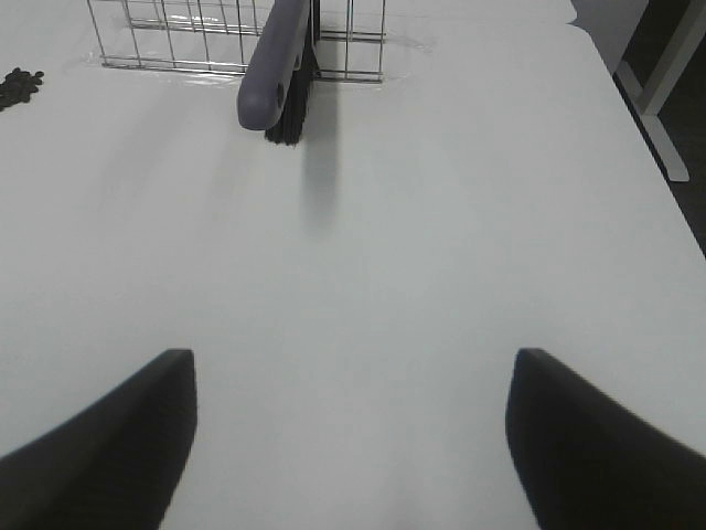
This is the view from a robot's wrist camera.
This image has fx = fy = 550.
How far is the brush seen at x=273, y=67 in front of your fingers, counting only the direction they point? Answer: 29.6 cm.
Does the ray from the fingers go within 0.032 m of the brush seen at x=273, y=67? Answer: No.
